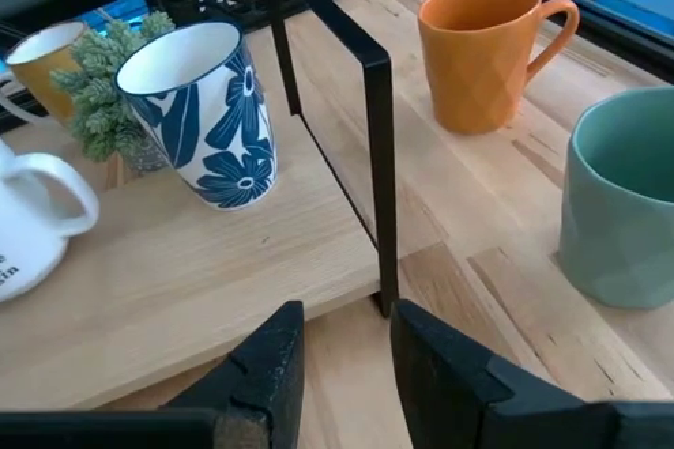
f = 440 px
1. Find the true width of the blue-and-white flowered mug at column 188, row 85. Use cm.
~7 centimetres.
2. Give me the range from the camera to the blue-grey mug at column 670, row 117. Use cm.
~23 centimetres.
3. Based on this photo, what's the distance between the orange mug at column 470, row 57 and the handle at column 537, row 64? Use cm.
~8 centimetres.
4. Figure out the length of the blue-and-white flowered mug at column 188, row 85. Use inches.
~5 inches.
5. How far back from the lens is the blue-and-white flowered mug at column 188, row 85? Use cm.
~24 centimetres.
